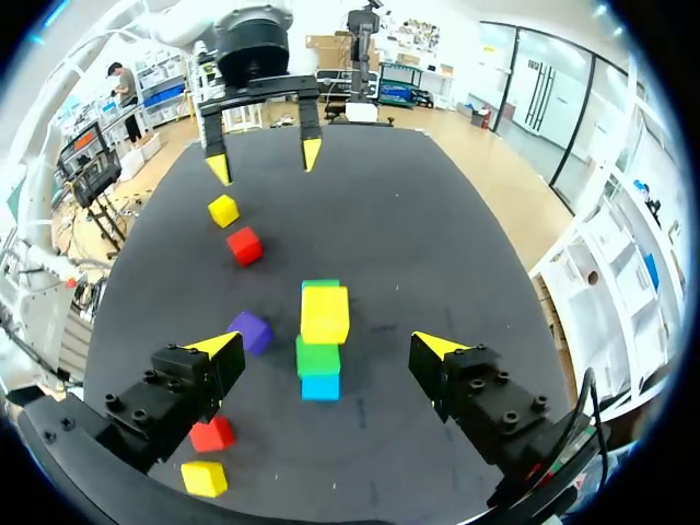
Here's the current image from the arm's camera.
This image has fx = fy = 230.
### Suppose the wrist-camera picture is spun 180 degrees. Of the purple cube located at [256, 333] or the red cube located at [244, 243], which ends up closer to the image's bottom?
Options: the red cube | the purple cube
the red cube

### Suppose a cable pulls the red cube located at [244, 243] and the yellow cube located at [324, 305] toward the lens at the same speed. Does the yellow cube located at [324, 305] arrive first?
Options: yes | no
yes

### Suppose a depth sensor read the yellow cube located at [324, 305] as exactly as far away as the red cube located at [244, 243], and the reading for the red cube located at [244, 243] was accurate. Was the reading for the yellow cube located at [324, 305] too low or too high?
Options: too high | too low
too high

